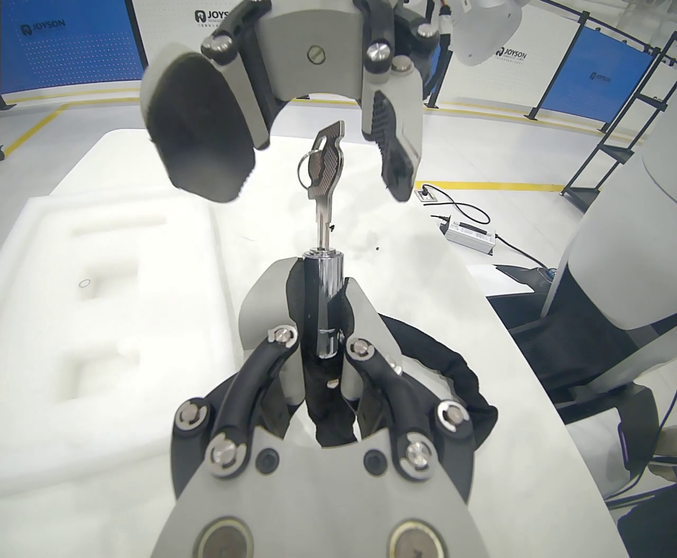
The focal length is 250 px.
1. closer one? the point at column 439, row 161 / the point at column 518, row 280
point at column 518, row 280
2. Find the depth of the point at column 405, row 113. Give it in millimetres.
100
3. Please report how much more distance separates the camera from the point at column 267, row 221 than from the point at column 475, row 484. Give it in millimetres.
175
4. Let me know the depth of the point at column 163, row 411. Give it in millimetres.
164
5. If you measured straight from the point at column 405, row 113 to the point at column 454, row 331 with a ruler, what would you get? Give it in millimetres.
253
